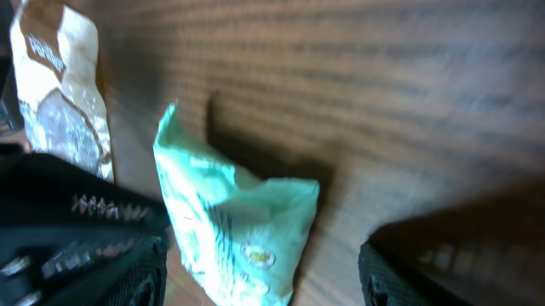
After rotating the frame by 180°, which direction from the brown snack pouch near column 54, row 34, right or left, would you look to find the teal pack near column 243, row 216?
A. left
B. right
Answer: A.
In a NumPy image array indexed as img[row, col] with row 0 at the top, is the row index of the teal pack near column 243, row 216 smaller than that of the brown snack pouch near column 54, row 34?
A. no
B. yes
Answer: A.
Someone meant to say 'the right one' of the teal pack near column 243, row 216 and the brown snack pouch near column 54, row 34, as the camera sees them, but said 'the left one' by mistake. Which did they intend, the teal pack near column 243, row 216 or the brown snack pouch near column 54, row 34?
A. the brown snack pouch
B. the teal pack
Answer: B.
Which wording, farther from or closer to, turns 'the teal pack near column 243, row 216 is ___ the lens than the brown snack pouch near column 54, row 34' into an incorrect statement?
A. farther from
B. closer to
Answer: A.
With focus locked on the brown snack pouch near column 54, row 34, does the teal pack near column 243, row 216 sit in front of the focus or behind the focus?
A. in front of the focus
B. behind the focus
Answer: A.
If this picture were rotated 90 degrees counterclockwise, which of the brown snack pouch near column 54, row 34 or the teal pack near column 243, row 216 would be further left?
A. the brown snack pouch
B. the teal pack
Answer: A.
